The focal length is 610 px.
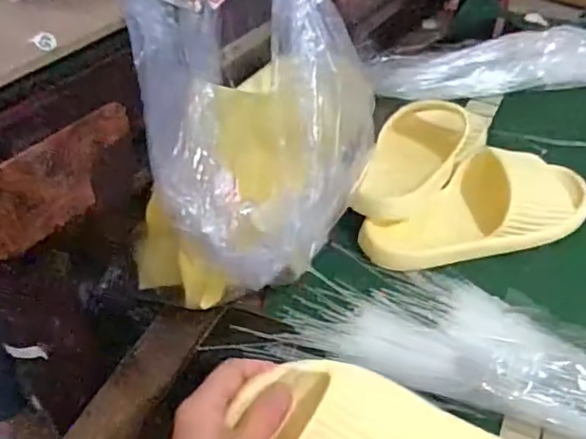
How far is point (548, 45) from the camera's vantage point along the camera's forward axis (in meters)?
0.864

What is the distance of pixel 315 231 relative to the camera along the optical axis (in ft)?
1.797

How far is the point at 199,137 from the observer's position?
0.455 meters

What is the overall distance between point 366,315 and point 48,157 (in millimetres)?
296

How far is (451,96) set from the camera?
34.69 inches

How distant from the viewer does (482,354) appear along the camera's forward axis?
1.641 ft

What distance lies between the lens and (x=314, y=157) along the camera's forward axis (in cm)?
52.8

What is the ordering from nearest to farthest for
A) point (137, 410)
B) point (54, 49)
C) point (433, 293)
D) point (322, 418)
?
point (322, 418), point (54, 49), point (137, 410), point (433, 293)

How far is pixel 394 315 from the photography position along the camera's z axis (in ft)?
1.795

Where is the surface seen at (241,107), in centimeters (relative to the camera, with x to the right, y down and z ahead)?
(-4.3, -9.1, 53.1)

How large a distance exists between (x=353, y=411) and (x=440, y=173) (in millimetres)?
405

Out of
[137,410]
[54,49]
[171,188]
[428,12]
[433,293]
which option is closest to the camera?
[54,49]

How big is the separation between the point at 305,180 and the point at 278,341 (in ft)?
0.467

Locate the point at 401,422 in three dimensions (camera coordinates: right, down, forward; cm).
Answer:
(6.0, 11.2, 32.5)

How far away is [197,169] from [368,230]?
241mm

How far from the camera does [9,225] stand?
41.5 cm

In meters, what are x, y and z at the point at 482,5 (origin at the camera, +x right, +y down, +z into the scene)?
(0.317, -0.352, 1.084)

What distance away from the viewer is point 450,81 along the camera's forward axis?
2.871ft

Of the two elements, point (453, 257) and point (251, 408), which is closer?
point (251, 408)

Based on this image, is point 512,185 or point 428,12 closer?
point 512,185

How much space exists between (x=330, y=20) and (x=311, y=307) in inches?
10.08

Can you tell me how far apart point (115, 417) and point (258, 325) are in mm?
147
